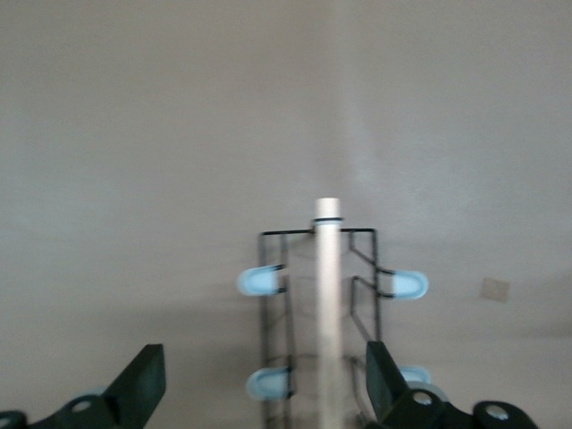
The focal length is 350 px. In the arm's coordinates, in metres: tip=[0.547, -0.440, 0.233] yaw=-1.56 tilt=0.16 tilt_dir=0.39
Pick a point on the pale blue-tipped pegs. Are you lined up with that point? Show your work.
Pale blue-tipped pegs: pixel (260, 281)
Spot straight below the gripper: (293, 285)
Offset right in the image ≈ -0.019 m
Offset up in the image ≈ 0.019 m
Image right, in the arm's axes = (cos(yaw), sin(yaw)) = (cos(-1.56), sin(-1.56)) = (0.011, -1.000)
Image up, in the arm's axes = (-sin(yaw), cos(yaw)) = (1.000, 0.011)
Move = offset right × image right + offset up × image up = -0.019 × (0.011, -1.000) + 0.019 × (1.000, 0.011) = (0.019, 0.019) m
New position = tip + move = (0.547, -0.440) + (0.019, 0.019) = (0.566, -0.421) m
Distance to move = √(0.019² + 0.019²) = 0.027 m
Lined up (within 0.02 m)? 0.027 ≥ 0.02, so no
